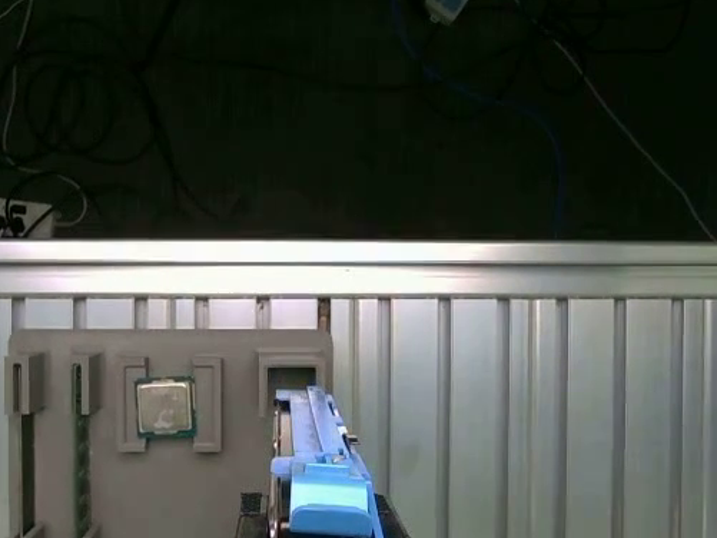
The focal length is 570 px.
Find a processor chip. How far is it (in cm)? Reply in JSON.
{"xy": [165, 407], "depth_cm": 34.9}
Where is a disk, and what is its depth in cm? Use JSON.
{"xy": [324, 497], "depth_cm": 13.0}
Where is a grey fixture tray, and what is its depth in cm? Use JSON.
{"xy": [172, 518], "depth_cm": 36.2}
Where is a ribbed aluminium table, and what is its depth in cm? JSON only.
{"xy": [544, 418], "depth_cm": 37.6}
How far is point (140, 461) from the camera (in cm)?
36.0
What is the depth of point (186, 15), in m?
1.184
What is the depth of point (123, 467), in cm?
36.0
